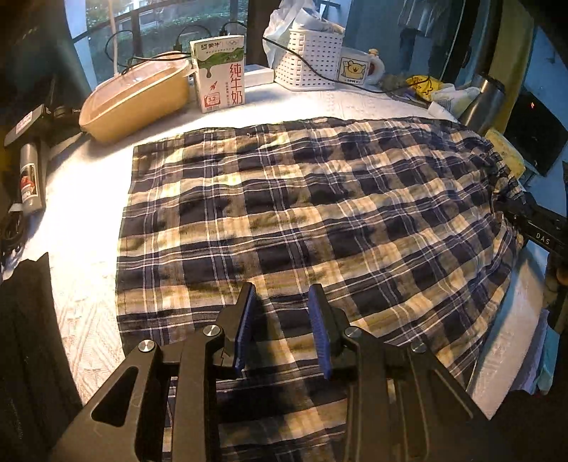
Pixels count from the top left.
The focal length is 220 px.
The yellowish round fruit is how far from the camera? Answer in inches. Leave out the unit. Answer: Yellowish round fruit not found
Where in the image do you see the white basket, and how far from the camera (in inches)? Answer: (309,57), 10.2 in
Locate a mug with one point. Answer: (359,68)
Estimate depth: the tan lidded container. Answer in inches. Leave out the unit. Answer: 6.9
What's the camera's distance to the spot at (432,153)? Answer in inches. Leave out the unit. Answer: 7.4
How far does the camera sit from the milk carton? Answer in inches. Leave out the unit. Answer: 8.6
